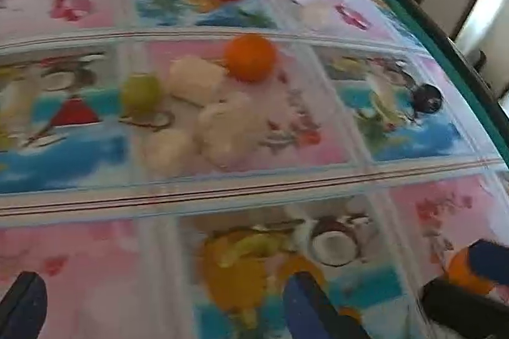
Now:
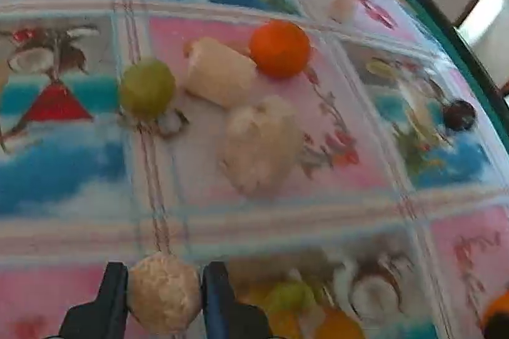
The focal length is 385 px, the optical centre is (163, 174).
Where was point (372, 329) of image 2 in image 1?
[332, 272]
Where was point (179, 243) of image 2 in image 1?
[166, 205]
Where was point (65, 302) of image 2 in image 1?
[80, 247]
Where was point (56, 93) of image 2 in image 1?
[74, 103]
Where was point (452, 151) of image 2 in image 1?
[419, 129]
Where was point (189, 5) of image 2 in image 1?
[179, 29]
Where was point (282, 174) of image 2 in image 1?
[243, 149]
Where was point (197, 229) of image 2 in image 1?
[180, 194]
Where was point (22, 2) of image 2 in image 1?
[45, 37]
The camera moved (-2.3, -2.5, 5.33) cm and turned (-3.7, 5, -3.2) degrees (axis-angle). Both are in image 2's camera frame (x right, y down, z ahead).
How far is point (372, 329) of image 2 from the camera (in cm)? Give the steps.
Same point in image 1: (332, 272)
Lens distortion: too large to triangulate
Depth by eye ≈ 14.3 cm
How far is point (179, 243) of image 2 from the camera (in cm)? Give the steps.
Same point in image 1: (166, 205)
Lens distortion: small
Corrected for the turn = (166, 205) rotated by (3.7, -5, 3.2) degrees = (131, 179)
Parallax in y = 179 − 243 = -64 px
Pixels from centre = 179 − 174 = 5 px
Depth = (focal length × move down − pixels from centre × move ahead) ÷ parallax = (385 × (-2.5) − 5 × 5.33) ÷ (-64) = (-962.5 − 26.65) ÷ (-64) = -989.15 ÷ (-64) = 15.5 cm
